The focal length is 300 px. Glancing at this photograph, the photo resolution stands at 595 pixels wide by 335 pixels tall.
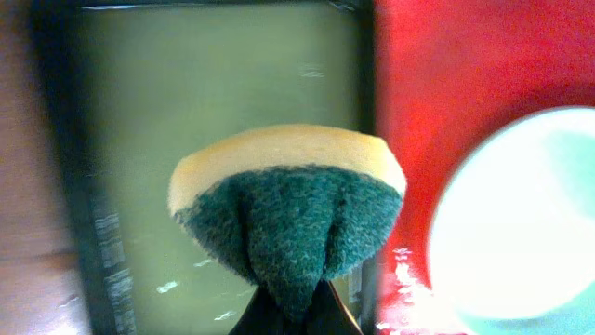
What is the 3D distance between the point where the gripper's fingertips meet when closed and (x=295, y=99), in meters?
0.136

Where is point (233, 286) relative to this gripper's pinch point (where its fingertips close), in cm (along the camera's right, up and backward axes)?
(-4.8, -5.6, -13.3)

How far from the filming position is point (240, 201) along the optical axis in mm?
73

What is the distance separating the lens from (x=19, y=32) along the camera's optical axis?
0.188 meters

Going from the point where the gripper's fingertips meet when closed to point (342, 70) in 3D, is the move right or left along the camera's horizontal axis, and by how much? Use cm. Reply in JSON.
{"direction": "right", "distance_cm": 3.1}

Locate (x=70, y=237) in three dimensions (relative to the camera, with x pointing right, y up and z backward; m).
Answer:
(-0.165, -0.050, -0.215)

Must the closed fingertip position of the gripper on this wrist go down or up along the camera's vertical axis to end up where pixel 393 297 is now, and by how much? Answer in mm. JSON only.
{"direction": "down", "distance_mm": 70}

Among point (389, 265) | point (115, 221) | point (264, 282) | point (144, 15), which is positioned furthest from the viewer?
point (389, 265)

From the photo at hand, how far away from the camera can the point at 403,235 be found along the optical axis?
9.14 inches

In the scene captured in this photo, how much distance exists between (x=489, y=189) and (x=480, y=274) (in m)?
0.070

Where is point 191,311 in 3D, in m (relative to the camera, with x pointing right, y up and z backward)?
(-0.082, -0.109, -0.229)

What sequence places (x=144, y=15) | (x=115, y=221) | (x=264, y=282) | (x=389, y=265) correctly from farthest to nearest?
1. (x=389, y=265)
2. (x=115, y=221)
3. (x=144, y=15)
4. (x=264, y=282)

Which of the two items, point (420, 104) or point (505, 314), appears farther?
point (505, 314)

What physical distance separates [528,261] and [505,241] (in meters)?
0.028

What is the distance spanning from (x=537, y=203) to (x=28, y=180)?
1.229ft

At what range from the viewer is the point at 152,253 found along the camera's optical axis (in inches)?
8.58

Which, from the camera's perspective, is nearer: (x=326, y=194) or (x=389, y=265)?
(x=326, y=194)

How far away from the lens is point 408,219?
0.754 feet

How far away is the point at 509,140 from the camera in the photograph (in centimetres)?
22.1

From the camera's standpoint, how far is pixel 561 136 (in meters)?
0.223

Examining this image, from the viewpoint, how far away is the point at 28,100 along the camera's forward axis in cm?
19.7

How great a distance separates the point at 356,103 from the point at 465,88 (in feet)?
0.265

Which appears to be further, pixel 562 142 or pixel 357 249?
pixel 562 142

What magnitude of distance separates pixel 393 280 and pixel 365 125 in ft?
0.412

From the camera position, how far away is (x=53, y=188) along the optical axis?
0.683 feet

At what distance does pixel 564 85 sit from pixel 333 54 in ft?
0.568

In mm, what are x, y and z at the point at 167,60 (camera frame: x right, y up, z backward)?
(-84, 69, -194)
